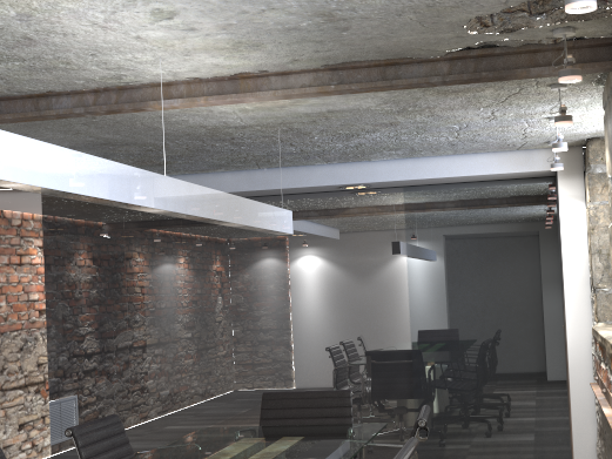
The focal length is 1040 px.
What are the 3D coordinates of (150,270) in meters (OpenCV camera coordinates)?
(-1.08, 0.29, 7.28)

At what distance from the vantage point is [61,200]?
7450mm

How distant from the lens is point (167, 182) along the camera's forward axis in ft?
11.0

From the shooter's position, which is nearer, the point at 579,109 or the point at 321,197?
the point at 579,109

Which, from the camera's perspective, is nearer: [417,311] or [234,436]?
[234,436]

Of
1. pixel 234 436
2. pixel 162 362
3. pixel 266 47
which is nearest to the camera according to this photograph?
pixel 266 47

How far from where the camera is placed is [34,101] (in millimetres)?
4035

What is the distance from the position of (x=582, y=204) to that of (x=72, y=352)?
3.65 m

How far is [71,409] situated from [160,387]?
68 cm

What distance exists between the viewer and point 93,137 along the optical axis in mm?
5139

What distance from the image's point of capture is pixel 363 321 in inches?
273

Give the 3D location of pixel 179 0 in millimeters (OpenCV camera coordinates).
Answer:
(-343, -619, 2841)

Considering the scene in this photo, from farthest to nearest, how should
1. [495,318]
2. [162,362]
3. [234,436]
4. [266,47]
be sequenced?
[162,362]
[495,318]
[234,436]
[266,47]

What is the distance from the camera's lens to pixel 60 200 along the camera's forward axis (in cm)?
745

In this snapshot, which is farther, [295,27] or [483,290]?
[483,290]

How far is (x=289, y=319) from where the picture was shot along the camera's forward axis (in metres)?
7.04

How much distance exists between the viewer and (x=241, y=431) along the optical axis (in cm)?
486

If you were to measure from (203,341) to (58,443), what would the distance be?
1296 mm

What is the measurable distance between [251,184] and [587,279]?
218 centimetres

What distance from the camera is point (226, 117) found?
4.74 metres

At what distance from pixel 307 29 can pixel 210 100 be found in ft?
2.39

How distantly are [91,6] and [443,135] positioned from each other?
304cm

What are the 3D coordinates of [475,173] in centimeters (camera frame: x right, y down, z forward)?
(104, -35, 641)
